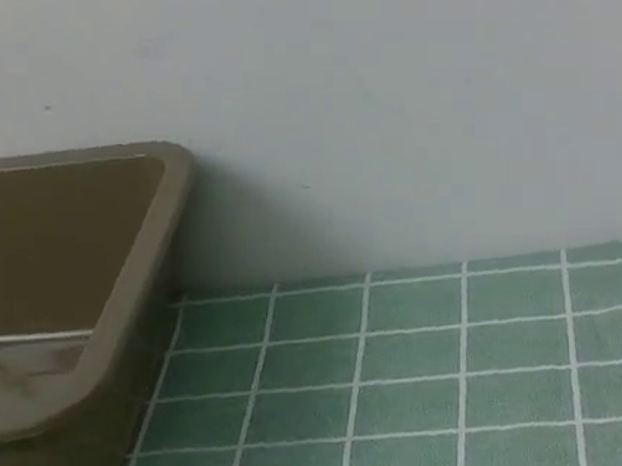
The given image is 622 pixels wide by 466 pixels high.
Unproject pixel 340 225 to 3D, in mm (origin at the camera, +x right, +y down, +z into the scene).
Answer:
(15, -4, 671)

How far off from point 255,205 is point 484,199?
0.371 ft

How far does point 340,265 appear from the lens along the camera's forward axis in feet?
2.24

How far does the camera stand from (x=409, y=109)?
2.090 ft

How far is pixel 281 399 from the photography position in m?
0.59

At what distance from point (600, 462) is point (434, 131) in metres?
0.19

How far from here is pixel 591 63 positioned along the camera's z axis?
61.8cm

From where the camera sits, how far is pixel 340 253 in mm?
679

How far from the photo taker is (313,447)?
0.56 metres

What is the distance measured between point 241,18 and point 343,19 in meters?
0.05

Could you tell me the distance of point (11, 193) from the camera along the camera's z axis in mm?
658

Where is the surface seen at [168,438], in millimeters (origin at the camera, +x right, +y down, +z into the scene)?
(-63, 91, 585)

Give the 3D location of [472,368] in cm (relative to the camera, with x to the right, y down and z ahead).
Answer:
(7.2, 6.0, 58.9)

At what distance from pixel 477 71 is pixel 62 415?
0.27m

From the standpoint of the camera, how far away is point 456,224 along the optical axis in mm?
665

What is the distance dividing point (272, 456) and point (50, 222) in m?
0.18

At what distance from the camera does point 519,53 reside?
619 millimetres

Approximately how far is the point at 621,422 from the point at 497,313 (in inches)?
4.04
